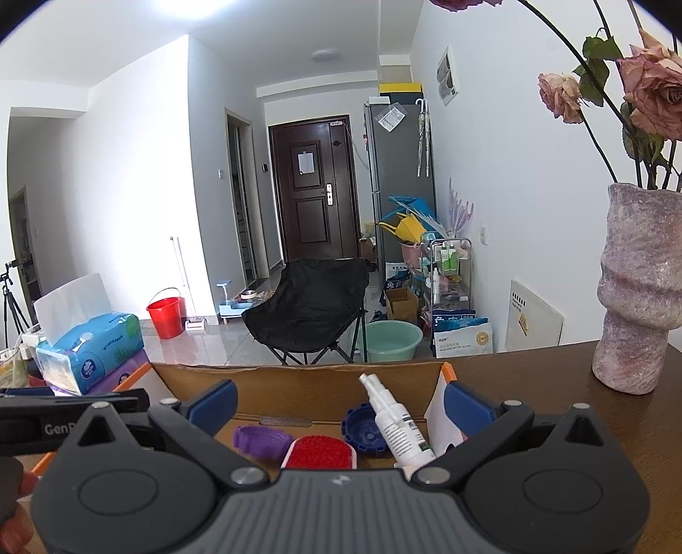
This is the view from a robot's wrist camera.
### How far back from the lens is pixel (428, 101)? A rough figure will do.
The distance from the camera to pixel (428, 101) is 87 inches.

### From where this photo was taken, how far away is pixel (549, 459)? A rough figure will do.
Looking through the camera, pixel (549, 459) is about 2 inches away.

### Does pixel (339, 223) lie farther from the camera than pixel (406, 324)?
Yep.

### Quick sanity check: pixel (188, 445) more than 5.8 inches out from the camera?
Nope.

